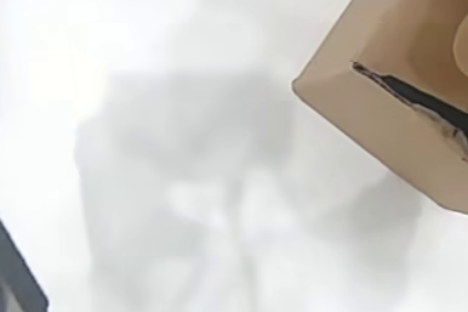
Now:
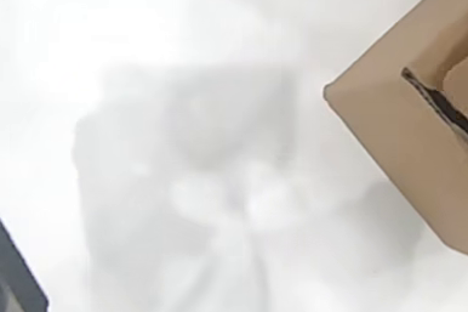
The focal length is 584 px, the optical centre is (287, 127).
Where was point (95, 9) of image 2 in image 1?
[57, 2]
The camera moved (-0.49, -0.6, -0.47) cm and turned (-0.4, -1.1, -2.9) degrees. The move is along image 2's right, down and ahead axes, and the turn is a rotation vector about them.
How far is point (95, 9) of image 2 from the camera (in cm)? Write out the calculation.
Match in image 1: (57, 2)
Lens distortion: small
Corrected for the turn = (57, 2) rotated by (0.4, 1.1, 2.9) degrees = (76, -12)
Disparity in y = -12 - 9 = -21 px
Pixels from centre = -12 - 127 = -139 px
Depth = (focal length · move down - pixels from centre · move ahead) / disparity = (584 · (-0.6) - (-139) · (-0.47)) / (-21) = (-350.4 - 65.33) / (-21) = -415.73 / (-21) = 19.8 cm
